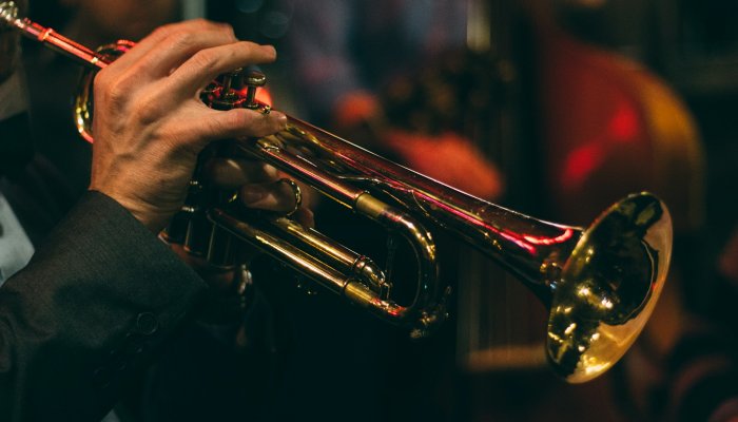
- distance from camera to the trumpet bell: 685 mm
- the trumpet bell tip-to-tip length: 120 mm
